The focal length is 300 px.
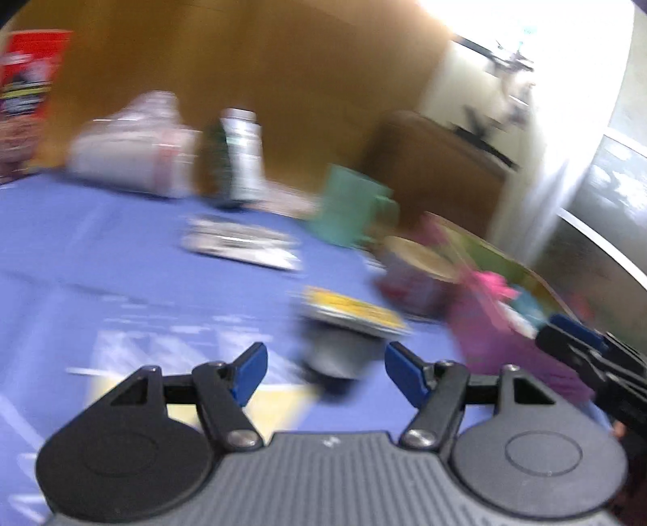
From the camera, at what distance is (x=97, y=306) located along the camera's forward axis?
0.487 feet

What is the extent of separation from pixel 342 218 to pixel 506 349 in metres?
0.250

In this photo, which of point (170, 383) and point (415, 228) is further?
point (415, 228)

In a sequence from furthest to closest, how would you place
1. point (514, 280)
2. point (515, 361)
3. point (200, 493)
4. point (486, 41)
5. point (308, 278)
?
point (514, 280)
point (486, 41)
point (308, 278)
point (515, 361)
point (200, 493)

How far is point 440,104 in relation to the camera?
16.80 inches

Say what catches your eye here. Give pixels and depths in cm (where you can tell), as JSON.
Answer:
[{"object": "pink-walled tin", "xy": [506, 340], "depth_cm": 22.4}, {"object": "green mug", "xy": [352, 211], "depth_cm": 37.7}, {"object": "red box", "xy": [28, 93]}, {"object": "blue tablecloth", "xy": [121, 291], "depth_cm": 16.9}, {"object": "pink cloth", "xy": [491, 283]}, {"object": "lidded cup", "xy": [417, 271], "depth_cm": 28.9}]

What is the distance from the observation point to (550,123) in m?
0.500

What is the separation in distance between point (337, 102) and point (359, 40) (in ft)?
0.345

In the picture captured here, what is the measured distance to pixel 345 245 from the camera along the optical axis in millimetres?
391

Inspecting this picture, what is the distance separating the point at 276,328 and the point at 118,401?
0.147 metres

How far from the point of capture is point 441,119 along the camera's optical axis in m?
0.444

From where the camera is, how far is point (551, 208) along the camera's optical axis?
58.6 cm

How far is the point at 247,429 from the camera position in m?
0.063

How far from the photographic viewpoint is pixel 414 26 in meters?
0.329

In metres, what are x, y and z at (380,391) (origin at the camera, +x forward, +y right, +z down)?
(0.198, 0.035, 0.079)

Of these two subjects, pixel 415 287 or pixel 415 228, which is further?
pixel 415 228

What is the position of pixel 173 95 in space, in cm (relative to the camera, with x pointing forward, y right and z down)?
(30.8, -20.9, -24.3)

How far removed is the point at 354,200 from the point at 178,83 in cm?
29.1
